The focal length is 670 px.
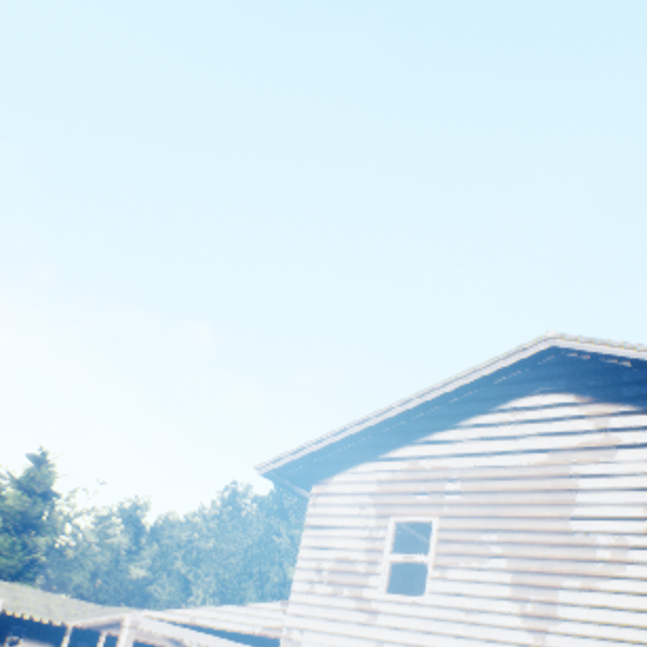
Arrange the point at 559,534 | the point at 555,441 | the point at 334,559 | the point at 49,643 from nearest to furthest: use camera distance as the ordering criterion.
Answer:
the point at 559,534, the point at 555,441, the point at 334,559, the point at 49,643

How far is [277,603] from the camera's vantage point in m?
13.1

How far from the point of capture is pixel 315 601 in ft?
41.4

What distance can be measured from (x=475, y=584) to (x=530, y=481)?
6.58ft

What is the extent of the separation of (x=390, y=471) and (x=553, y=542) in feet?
11.6

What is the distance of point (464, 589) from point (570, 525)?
2032 millimetres

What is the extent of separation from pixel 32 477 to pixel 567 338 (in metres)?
61.1

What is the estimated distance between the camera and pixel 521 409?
1236 centimetres

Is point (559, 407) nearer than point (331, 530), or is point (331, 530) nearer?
point (559, 407)

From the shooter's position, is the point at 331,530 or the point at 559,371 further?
the point at 331,530

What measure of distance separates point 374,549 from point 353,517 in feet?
2.90

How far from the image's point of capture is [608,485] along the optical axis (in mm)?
10735

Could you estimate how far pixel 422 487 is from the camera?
498 inches

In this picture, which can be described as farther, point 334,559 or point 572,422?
point 334,559

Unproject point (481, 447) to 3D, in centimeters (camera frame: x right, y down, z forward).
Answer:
(288, 242, 1239)

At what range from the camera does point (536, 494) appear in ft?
37.1

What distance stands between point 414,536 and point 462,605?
556 centimetres

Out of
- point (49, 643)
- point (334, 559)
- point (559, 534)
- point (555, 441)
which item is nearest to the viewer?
point (559, 534)

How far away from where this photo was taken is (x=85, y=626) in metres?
44.3

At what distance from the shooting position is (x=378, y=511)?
1292cm

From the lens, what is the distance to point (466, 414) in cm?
1298

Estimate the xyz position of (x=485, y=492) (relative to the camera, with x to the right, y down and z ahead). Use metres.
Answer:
(2.87, 3.11, 11.86)

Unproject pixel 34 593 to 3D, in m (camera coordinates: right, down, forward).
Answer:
(-23.81, 22.41, 51.04)
